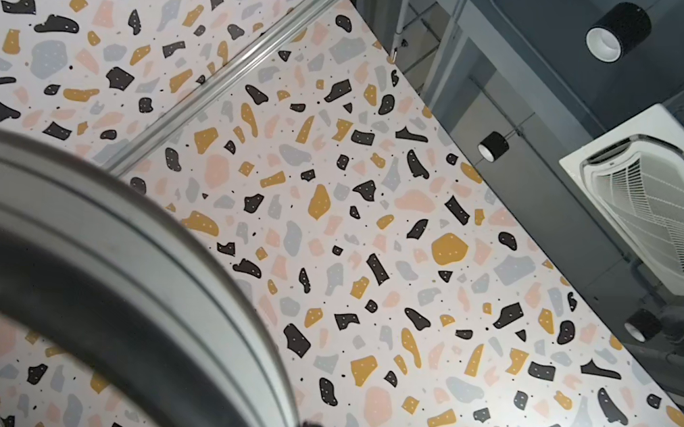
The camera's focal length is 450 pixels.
**Looking at this photo, what's the depth of the spot at pixel <444, 393> in centimeters?**
82.8 cm

**Which is further into the scene, the spot at pixel <53, 22> or the spot at pixel <597, 26>?**
the spot at pixel <597, 26>

**What's the depth of the spot at pixel <222, 278> in this frame in centimeters?**
7.2 cm

